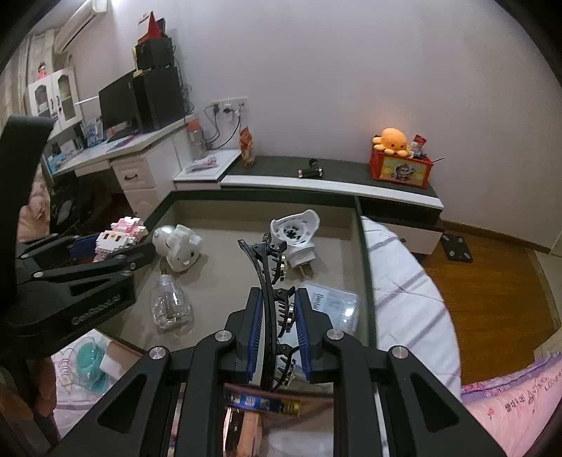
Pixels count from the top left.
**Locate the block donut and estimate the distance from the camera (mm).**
Block donut not visible.

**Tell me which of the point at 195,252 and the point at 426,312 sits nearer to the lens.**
The point at 426,312.

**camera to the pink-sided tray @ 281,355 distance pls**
Not in frame.

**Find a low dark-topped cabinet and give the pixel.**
337,172

